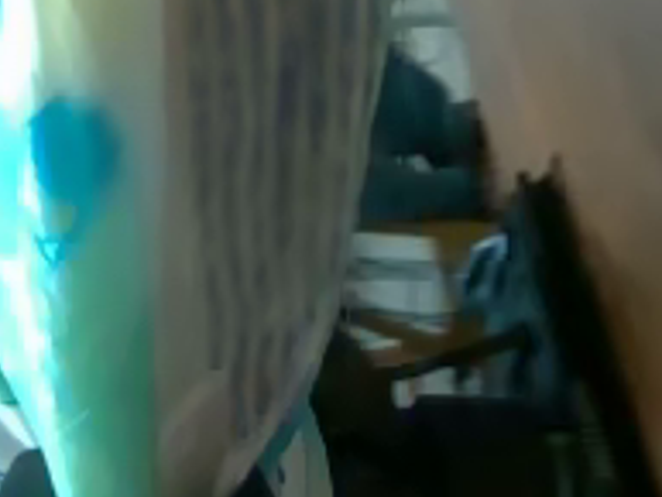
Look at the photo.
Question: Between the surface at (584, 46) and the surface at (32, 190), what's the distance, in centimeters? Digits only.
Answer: 49.8

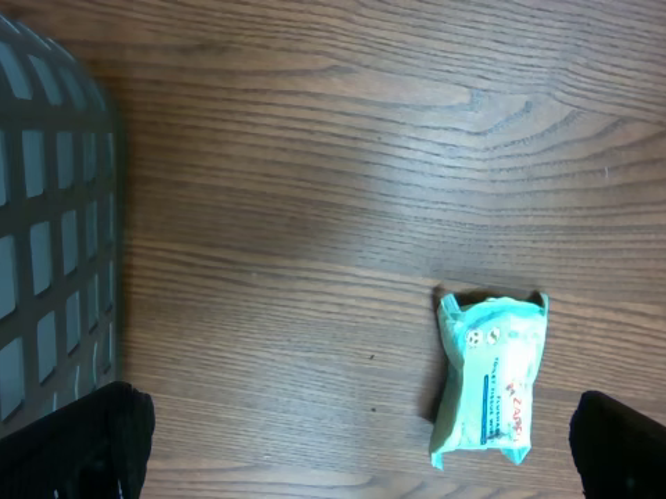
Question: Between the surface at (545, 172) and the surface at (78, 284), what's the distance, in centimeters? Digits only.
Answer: 27.1

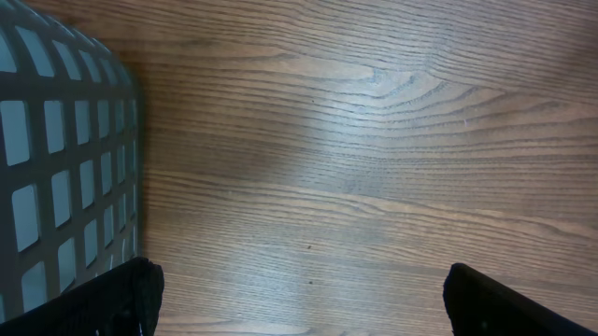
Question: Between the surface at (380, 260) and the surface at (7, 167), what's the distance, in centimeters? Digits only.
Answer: 30.4

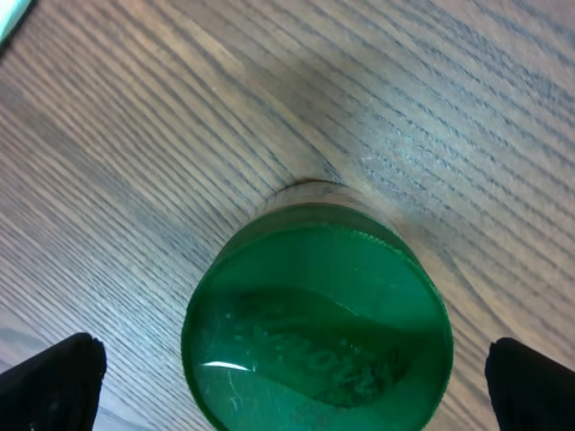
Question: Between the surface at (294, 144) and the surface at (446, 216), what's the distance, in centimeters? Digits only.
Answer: 7.3

